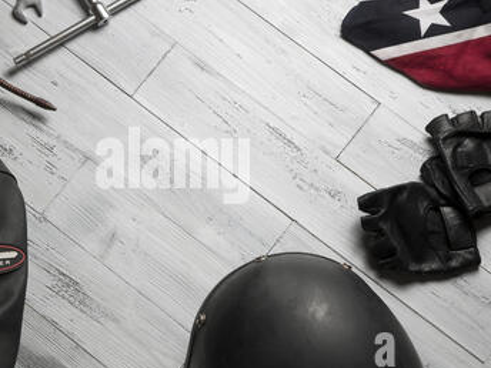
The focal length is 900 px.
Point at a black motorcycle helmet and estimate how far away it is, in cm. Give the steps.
Pixel: (297, 328)
Edge pixels: (197, 323), (406, 334)
Size in pixels = √((406 − 197)² + (334 − 323)²) = 209 px
Real size ≈ 20.5 cm
Distance from the camera = focal length × real size / size in pixels = 900 × 20.5 / 209 = 88.3 cm
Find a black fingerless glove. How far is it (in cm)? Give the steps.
Pixel: (417, 230)
Edge pixels: (358, 204), (480, 258)
Size in pixels = √((480 − 358)² + (258 − 204)²) = 133 px
Real size ≈ 15.5 cm
Distance from the camera = focal length × real size / size in pixels = 900 × 15.5 / 133 = 104.9 cm
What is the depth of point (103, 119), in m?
1.089
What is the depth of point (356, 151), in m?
1.088
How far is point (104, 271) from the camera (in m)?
1.063
